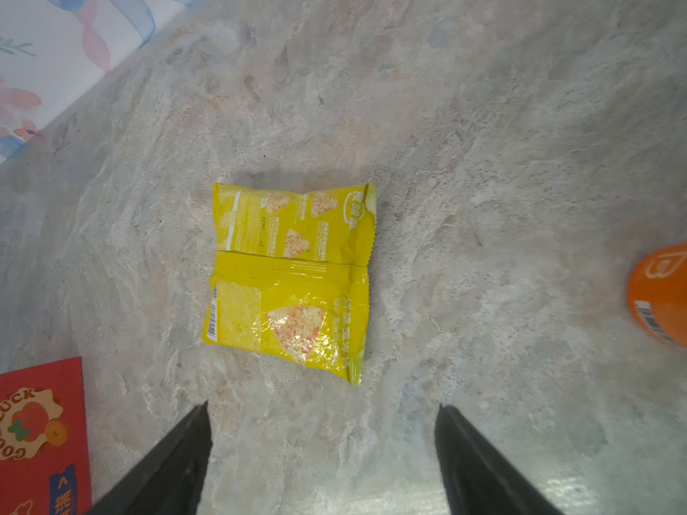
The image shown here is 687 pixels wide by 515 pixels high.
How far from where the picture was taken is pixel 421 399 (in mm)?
202

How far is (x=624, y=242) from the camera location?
17.9 cm

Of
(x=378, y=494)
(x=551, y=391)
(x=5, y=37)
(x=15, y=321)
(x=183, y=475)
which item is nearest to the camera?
(x=183, y=475)

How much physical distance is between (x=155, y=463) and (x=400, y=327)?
16.9 cm

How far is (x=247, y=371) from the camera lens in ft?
0.79

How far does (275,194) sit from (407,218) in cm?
10.0

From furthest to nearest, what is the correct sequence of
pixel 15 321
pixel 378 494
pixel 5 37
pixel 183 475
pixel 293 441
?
pixel 15 321 > pixel 5 37 > pixel 293 441 > pixel 378 494 > pixel 183 475

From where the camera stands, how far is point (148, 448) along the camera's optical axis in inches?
10.54

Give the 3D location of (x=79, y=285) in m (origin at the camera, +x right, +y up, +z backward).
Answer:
(-0.309, -0.030, -0.317)

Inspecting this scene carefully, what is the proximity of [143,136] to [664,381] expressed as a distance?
457 mm

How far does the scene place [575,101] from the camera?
191 millimetres

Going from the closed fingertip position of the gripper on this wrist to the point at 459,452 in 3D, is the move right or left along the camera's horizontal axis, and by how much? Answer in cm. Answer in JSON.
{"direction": "right", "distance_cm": 4.1}

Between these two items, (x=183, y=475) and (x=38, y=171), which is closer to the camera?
(x=183, y=475)

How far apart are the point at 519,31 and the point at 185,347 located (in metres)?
0.35

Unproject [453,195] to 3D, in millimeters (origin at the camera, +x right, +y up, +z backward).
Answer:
(76, 40, -207)

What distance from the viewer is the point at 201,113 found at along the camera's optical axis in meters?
0.28

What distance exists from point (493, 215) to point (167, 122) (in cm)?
32.0

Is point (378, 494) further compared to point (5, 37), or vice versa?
point (5, 37)

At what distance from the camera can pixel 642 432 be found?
0.17 meters

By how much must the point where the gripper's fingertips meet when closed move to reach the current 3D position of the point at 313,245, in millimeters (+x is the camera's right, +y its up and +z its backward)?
(-14, 59, -106)

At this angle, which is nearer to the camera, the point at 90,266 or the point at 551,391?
the point at 551,391

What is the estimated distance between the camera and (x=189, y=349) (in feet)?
0.86

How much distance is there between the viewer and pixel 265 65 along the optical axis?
263mm

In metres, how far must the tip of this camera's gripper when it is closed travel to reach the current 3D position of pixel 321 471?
0.16

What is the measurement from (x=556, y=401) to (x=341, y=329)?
13.4 cm

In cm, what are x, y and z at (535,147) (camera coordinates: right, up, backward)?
(12.3, 6.6, -19.5)

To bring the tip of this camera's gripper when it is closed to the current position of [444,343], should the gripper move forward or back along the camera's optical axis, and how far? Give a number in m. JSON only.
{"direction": "forward", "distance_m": 0.107}
